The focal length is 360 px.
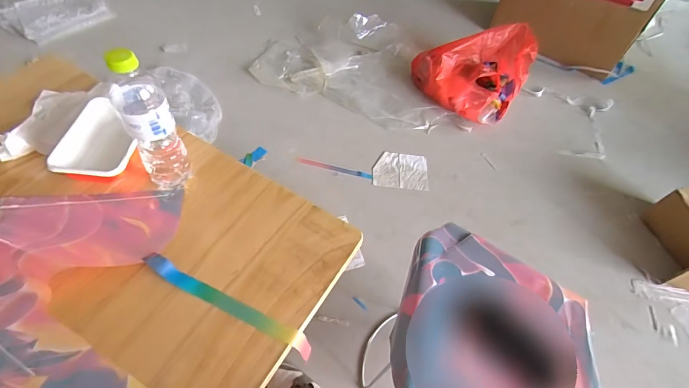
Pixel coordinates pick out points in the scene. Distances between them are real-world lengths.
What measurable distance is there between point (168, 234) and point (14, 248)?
18.2 centimetres

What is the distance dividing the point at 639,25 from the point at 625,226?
1.08 meters

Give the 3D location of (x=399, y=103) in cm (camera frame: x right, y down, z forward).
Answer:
(22.4, -37.3, 148.1)

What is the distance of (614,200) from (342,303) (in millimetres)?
1008

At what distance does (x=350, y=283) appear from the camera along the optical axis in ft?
3.37

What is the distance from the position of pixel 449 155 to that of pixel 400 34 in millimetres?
705

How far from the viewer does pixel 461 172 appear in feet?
4.23

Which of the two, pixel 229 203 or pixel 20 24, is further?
pixel 20 24

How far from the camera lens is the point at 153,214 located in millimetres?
536

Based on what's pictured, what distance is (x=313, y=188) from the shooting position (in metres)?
1.22

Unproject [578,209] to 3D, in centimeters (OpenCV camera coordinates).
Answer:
(74.5, 4.9, 115.3)

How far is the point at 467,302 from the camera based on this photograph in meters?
0.62

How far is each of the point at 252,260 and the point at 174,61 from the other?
50.89 inches

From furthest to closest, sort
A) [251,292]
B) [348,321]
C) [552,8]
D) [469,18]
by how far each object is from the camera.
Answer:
[469,18] → [552,8] → [348,321] → [251,292]

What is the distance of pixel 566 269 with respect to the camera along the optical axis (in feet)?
3.54

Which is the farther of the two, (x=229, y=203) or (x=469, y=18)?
(x=469, y=18)

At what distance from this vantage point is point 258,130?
4.215 feet

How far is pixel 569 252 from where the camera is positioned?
1.09m

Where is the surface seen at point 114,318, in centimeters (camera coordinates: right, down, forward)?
(-28.4, 15.4, 44.7)

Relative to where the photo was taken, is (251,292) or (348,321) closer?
(251,292)

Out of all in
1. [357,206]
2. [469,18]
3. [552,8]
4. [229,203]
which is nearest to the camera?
[229,203]

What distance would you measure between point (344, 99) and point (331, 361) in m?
0.96

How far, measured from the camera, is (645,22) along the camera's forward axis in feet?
5.35
